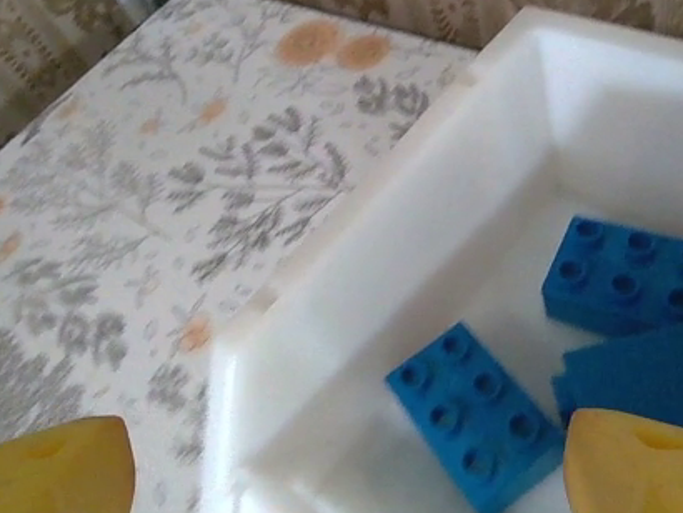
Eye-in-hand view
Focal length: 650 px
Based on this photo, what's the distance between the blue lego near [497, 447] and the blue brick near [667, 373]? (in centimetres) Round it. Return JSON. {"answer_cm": 5}
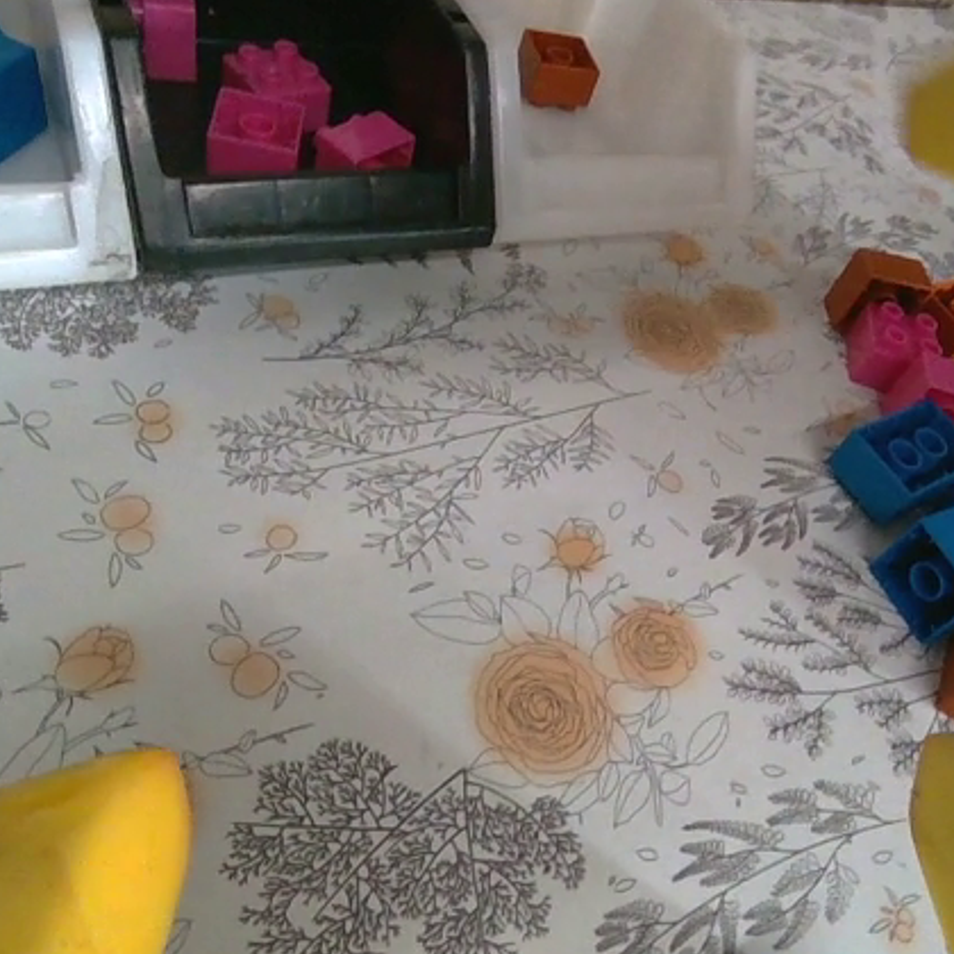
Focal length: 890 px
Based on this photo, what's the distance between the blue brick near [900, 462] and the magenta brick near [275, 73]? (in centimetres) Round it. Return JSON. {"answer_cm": 28}
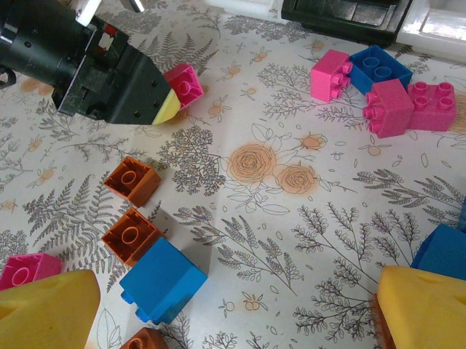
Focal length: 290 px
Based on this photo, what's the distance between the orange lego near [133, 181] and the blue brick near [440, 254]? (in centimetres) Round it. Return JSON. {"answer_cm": 21}
